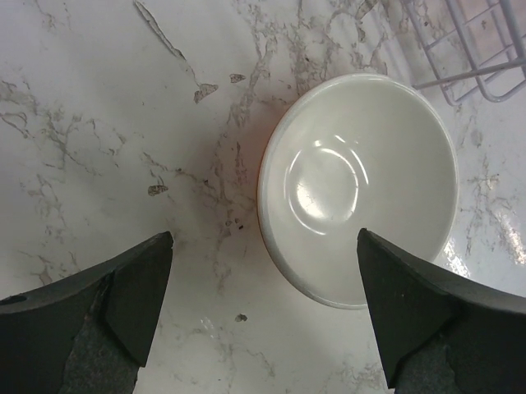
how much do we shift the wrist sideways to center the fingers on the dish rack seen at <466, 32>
6.0 in to the right
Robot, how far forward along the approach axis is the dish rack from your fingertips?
around 6.7 in
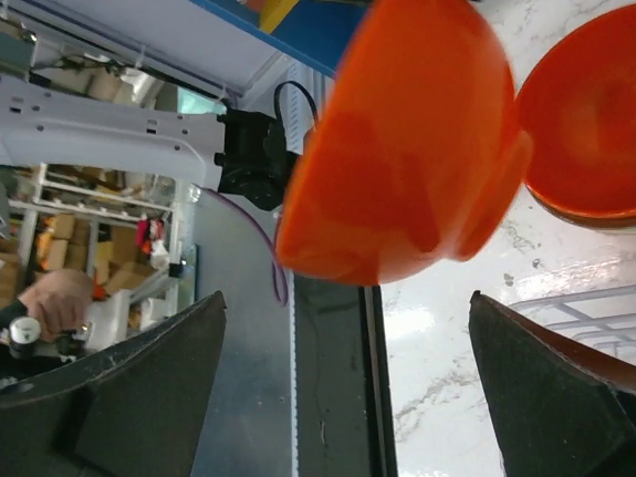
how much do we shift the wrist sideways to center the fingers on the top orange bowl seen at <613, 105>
5.8 in to the right
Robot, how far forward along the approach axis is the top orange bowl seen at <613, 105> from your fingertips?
around 5.2 in
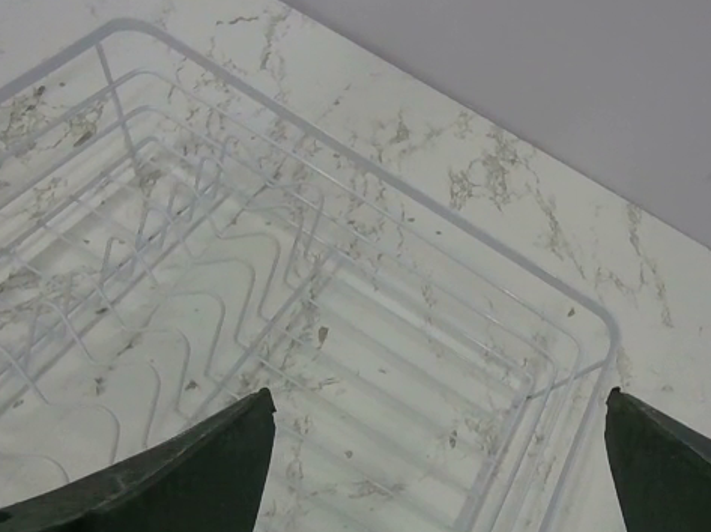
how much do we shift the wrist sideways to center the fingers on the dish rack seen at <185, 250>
7.7 in to the left
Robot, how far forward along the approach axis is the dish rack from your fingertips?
around 10.2 in
